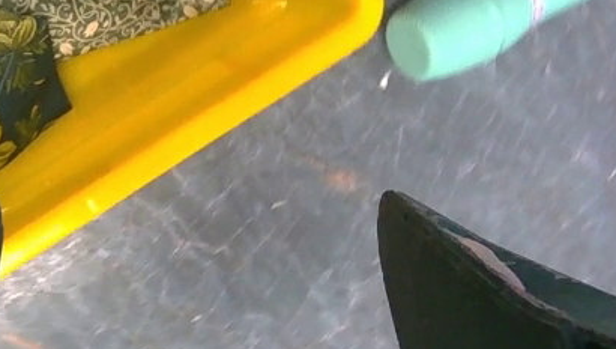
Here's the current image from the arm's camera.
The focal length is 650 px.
**How much greater is the camera distance to the spot at column 448, row 78 than to the spot at column 598, row 310? I need it in mm. Reply in plain English.**
In this image, the spot at column 448, row 78 is behind the spot at column 598, row 310 by roughly 279 mm.

**How much greater is the camera distance to the spot at column 341, row 304 than to the spot at column 544, row 330? I need it in mm. Reply in plain English.**
In this image, the spot at column 341, row 304 is behind the spot at column 544, row 330 by roughly 287 mm.

**How much greater is the camera distance to the spot at column 540, row 224 than to the spot at column 51, row 146? I need it in mm. Reply in plain English.**
In this image, the spot at column 540, row 224 is behind the spot at column 51, row 146 by roughly 154 mm.

**Checking: how far is the spot at column 457, row 106 from my camera right now? I need it in mm. Reply in plain English.**
By my estimate, the spot at column 457, row 106 is 376 mm from the camera.

**Next, the distance between the spot at column 448, row 78 and the spot at column 544, row 330. I need it in mm. Reply in plain English.**
A straight line from the spot at column 448, row 78 to the spot at column 544, row 330 would be 296 mm long.

**Say how far the spot at column 540, row 224 is from the spot at column 598, row 310. I need it in mm. Reply in plain English.**
Taking depth into account, the spot at column 540, row 224 and the spot at column 598, row 310 are 349 mm apart.

**Using depth, how far is the spot at column 457, row 106 from the spot at column 341, row 304? I need it in mm. Reply in plain English.**
distance from the spot at column 457, row 106 to the spot at column 341, row 304 is roughly 127 mm

